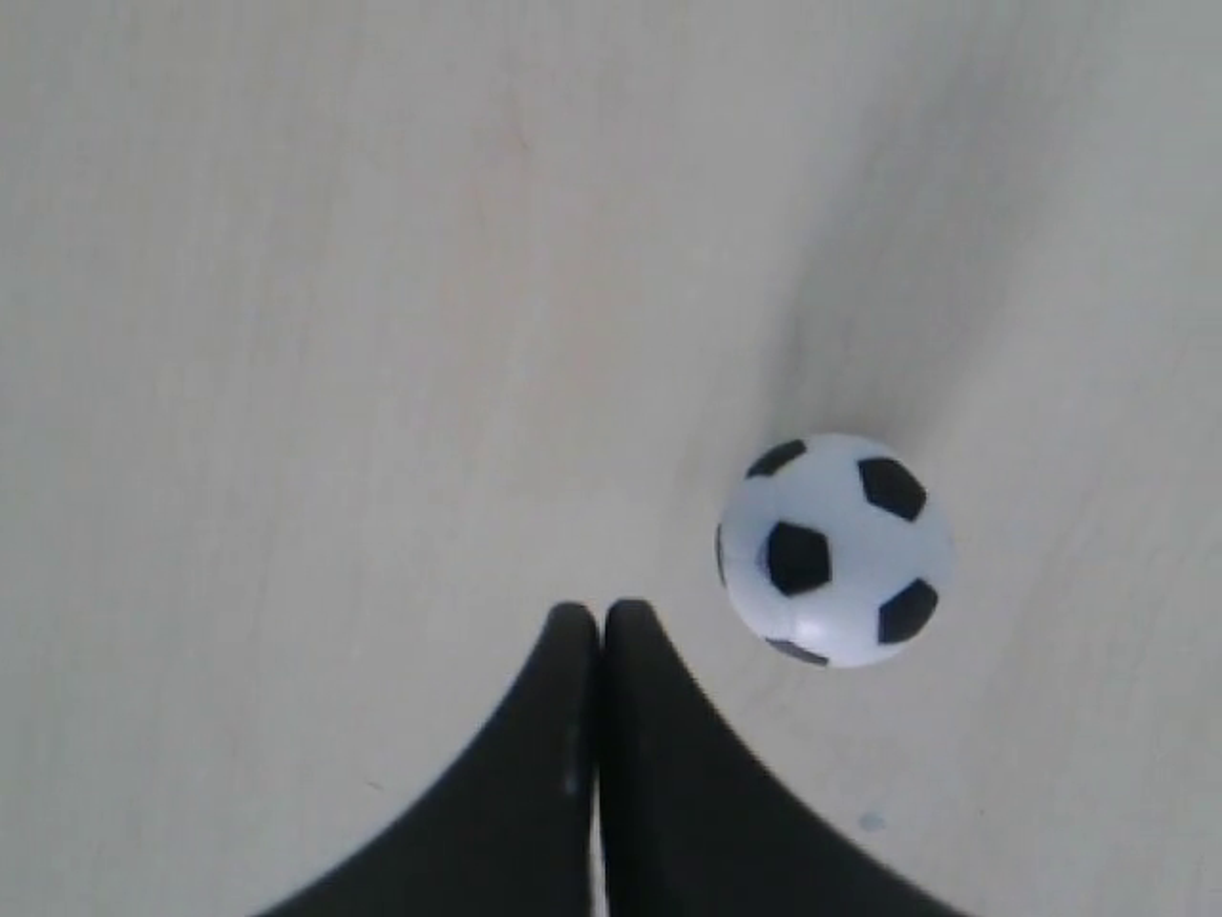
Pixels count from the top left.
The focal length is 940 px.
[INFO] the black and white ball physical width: 3.1 cm
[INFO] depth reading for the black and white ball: 12.7 cm
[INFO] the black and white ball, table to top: 3.6 cm
